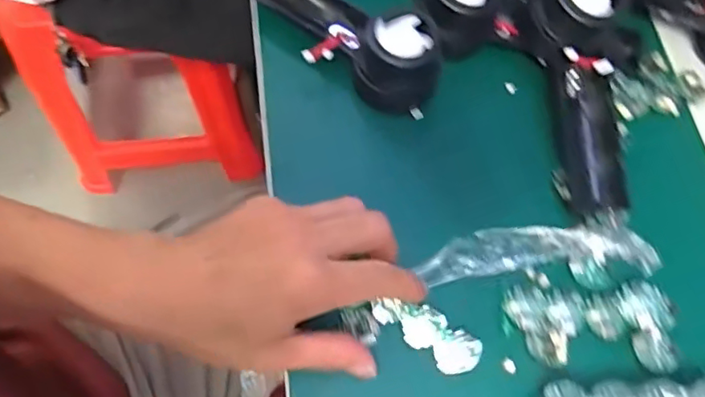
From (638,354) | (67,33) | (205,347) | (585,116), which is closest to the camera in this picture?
(205,347)

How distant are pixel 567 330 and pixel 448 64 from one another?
19.7 cm

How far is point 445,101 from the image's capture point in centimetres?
42.4

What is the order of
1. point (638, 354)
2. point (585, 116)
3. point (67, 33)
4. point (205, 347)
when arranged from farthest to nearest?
point (67, 33) → point (585, 116) → point (638, 354) → point (205, 347)

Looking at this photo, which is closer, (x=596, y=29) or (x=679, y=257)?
(x=596, y=29)

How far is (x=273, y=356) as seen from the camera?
30.9 centimetres

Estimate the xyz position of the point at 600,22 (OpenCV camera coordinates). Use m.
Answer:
(0.153, -0.108, 0.358)

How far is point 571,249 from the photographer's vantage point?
364mm

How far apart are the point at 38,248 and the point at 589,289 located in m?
0.321

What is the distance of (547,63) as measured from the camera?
1.313 ft

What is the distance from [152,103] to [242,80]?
0.363 metres

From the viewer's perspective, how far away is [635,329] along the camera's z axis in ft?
1.139

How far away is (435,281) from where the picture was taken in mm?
358

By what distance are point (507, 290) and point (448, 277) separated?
0.035 metres

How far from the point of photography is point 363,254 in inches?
12.46

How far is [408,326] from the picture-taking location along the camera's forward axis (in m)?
0.344

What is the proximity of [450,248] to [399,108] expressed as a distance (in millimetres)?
108

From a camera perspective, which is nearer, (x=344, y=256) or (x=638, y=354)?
(x=344, y=256)

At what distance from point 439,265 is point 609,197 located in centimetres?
11.6

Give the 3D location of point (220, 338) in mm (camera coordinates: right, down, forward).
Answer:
(-67, 71, 296)

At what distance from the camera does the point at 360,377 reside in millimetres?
331

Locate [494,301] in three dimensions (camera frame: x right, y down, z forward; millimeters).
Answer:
(86, 62, 356)

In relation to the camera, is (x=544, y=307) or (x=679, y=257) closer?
(x=544, y=307)
